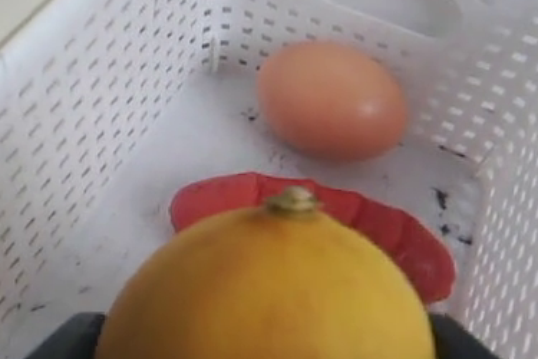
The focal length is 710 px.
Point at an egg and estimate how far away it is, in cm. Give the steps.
Position in the image: (333, 104)
Edge pixels: (258, 101), (406, 101)
Size in pixels = 406 - 258 = 148 px
Actual size ≈ 5.5 cm
Depth = focal length * actual size / size in pixels = 710 * 5.5 / 148 = 26.4 cm
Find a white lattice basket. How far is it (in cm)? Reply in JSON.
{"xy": [7, 218], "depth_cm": 19.1}
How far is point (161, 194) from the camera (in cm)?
25.2
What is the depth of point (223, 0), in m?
0.273
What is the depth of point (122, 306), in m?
0.101
